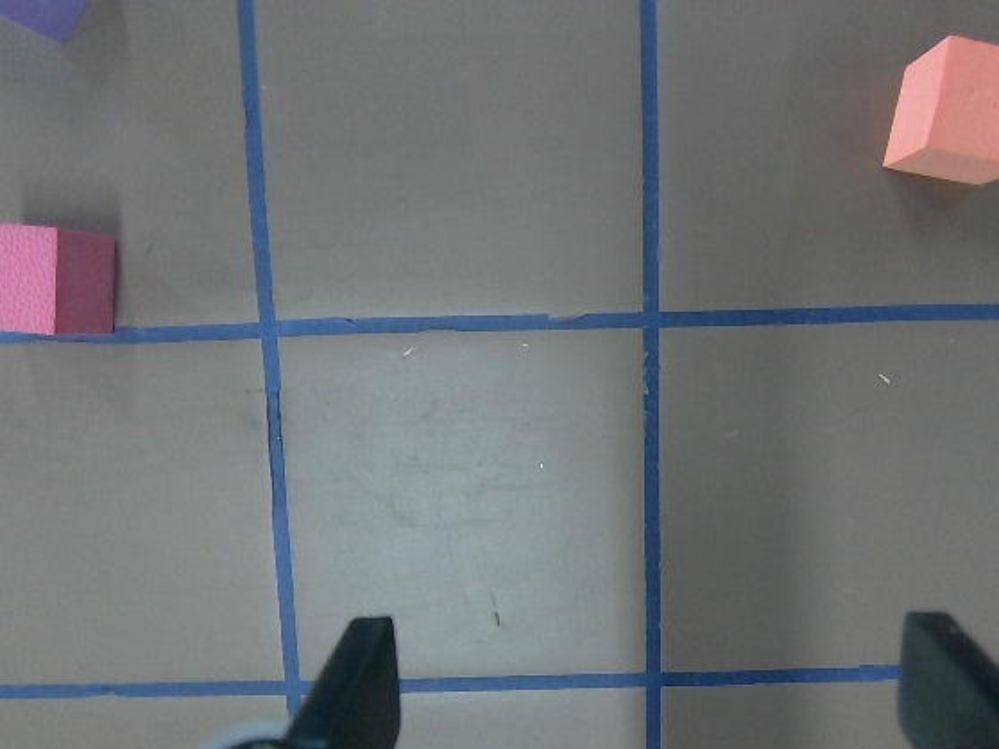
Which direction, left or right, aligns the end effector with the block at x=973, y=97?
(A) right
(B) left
A
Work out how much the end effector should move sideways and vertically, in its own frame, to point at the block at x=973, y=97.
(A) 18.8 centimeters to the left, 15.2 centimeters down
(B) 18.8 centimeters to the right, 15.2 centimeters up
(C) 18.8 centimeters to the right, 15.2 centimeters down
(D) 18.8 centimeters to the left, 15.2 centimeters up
B
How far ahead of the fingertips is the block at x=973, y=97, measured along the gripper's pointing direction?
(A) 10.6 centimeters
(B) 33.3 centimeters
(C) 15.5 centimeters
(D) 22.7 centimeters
B
